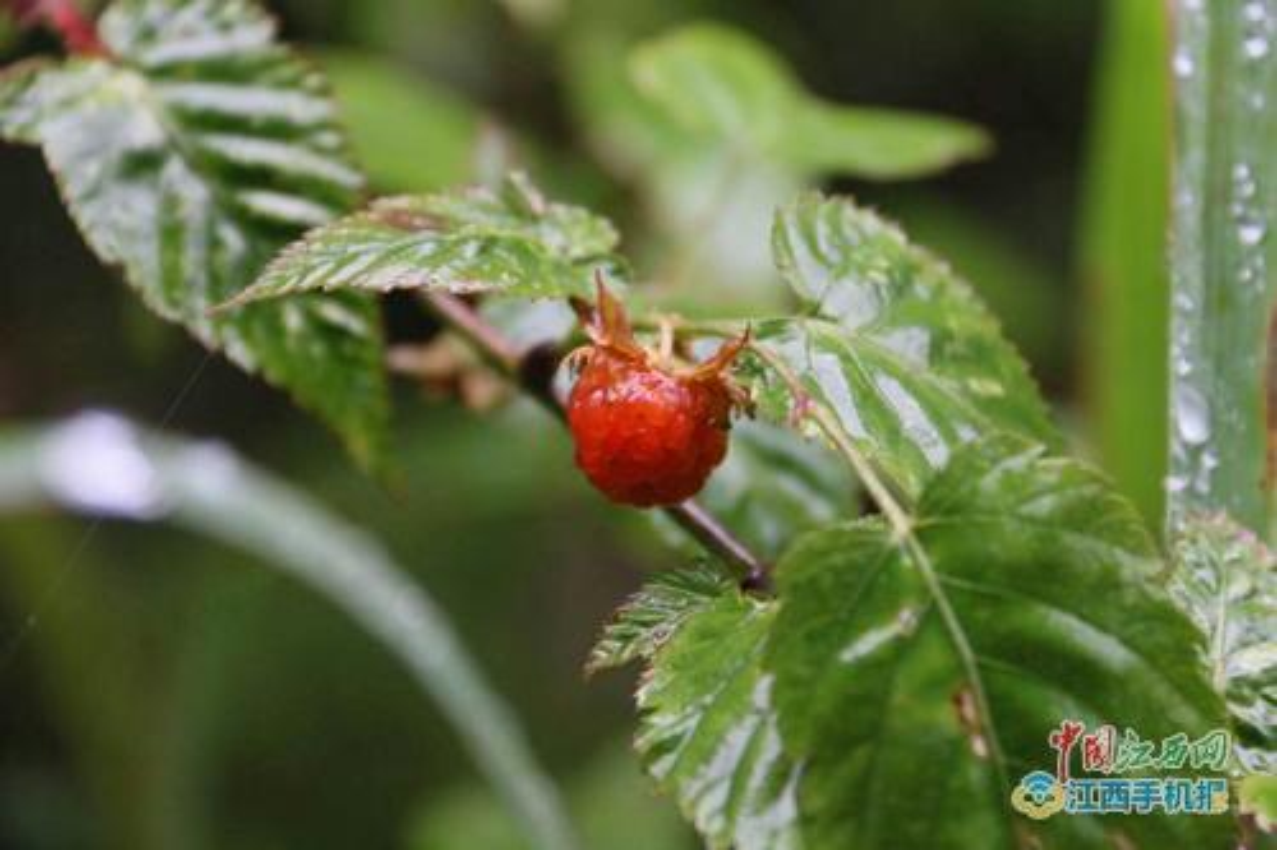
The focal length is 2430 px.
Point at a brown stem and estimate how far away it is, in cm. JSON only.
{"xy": [542, 391], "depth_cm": 23.9}
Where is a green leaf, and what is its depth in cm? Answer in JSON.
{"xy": [453, 246], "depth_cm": 19.9}
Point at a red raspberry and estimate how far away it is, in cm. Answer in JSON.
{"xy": [647, 414], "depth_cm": 19.1}
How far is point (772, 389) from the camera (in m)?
0.197
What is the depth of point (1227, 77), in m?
0.259
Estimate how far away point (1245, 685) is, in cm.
20.0
